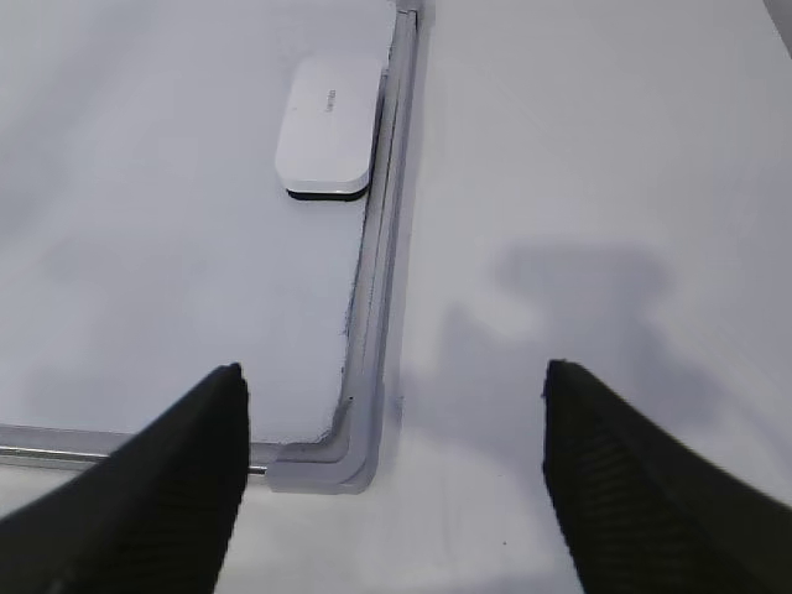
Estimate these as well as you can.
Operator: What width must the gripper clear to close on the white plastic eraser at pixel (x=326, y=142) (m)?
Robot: Maybe 0.063 metres.
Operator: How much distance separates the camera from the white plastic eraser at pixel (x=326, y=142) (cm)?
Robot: Roughly 39.6 centimetres from the viewpoint.
